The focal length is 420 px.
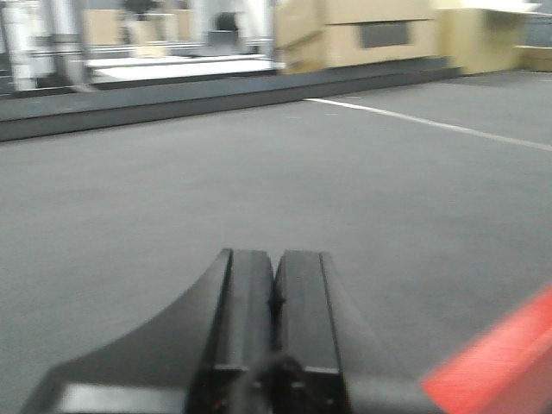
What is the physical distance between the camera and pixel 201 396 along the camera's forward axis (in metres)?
0.07

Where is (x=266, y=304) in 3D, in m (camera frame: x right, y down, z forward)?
(0.000, 0.027, 0.100)

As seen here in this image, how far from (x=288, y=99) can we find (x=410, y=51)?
50.9 cm

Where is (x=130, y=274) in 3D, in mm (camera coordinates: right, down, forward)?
(-128, 82, 404)

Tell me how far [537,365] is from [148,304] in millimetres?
288

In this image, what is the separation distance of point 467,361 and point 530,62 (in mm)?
1955

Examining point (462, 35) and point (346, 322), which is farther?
point (462, 35)

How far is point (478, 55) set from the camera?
65.32 inches

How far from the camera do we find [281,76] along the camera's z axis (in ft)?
3.89

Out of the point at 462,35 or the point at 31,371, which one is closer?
the point at 31,371

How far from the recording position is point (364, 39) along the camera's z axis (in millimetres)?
1312

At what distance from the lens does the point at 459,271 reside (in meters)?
0.39

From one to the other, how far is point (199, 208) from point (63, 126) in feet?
1.73

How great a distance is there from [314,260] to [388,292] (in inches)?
10.77

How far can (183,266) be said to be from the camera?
1.365 feet

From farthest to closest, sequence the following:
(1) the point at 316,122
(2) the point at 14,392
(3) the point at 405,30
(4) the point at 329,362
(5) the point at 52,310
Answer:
(3) the point at 405,30
(1) the point at 316,122
(5) the point at 52,310
(2) the point at 14,392
(4) the point at 329,362

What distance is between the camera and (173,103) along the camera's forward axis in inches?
40.16

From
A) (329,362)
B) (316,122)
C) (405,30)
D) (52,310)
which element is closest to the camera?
(329,362)

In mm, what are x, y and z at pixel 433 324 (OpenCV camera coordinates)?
(125, 103, 323)

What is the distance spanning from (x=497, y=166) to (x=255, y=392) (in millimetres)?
695

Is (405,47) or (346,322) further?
(405,47)

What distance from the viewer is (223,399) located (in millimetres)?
76

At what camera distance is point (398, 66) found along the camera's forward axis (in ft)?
4.67
